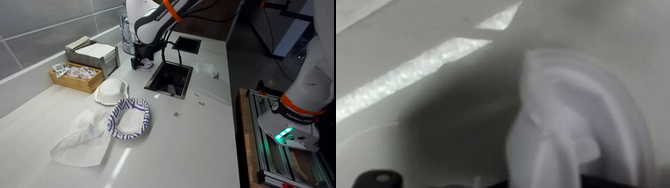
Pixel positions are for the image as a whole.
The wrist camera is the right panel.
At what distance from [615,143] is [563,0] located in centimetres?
5.1

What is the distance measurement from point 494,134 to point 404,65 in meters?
0.037

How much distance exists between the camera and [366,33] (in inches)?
5.17

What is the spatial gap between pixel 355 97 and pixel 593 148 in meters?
0.081

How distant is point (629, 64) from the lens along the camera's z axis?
0.130 m

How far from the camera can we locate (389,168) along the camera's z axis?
0.489ft

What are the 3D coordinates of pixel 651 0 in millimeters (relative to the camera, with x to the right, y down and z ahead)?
(40, -25, 123)

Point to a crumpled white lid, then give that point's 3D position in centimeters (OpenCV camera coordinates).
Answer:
[554, 130], at (1.6, 1.2, 14.0)

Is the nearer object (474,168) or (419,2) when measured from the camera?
(419,2)

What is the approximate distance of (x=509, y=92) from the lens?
13.6cm

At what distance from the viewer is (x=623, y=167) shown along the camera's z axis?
5.66 inches

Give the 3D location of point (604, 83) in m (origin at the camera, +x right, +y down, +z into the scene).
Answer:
(0.031, -0.003, 0.134)

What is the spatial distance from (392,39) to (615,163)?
0.272 feet

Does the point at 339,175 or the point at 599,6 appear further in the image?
the point at 339,175

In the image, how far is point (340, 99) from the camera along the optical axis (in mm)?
140

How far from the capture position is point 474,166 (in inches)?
5.78

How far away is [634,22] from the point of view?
126 mm
